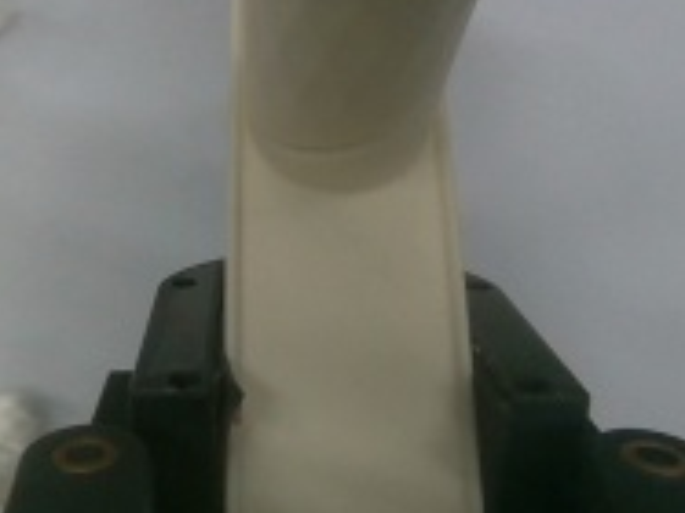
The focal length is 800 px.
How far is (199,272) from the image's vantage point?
112mm

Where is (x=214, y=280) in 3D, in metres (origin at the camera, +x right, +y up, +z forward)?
(-0.018, -0.003, 0.108)

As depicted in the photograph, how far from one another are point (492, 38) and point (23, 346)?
14.4 centimetres

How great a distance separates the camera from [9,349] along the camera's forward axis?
16.6 cm

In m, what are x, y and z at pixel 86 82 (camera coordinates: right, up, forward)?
(-0.065, 0.044, 0.197)

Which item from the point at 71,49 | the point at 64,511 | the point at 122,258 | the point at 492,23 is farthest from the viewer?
the point at 492,23

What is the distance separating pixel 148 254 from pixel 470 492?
0.12 meters

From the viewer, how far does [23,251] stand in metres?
0.18

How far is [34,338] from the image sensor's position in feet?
0.55

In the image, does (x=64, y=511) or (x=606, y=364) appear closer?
(x=64, y=511)

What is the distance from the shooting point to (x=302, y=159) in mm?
94

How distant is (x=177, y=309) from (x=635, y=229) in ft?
0.46

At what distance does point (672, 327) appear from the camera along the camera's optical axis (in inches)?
7.55

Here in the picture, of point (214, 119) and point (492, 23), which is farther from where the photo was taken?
point (492, 23)

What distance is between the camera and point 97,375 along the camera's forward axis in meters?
0.17

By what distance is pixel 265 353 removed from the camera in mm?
87

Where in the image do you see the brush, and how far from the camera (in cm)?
[357, 31], 7.5 cm

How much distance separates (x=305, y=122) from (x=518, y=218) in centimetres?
11.9
